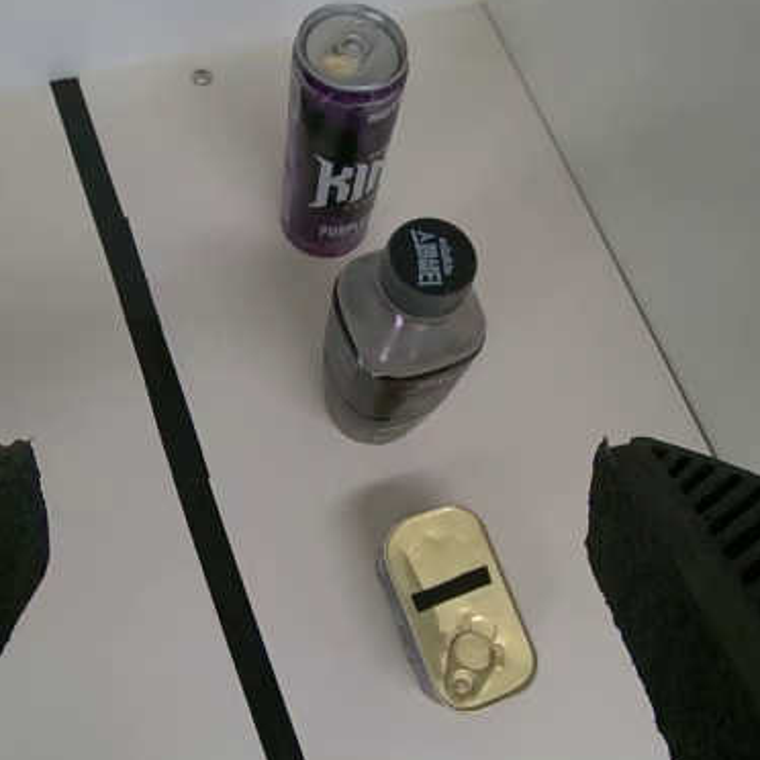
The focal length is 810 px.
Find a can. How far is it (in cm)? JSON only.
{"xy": [348, 50], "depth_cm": 38.5}
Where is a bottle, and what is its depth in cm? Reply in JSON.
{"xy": [407, 329], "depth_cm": 35.5}
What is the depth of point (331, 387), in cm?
44.0
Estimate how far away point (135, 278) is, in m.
0.492
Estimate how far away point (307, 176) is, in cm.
44.2
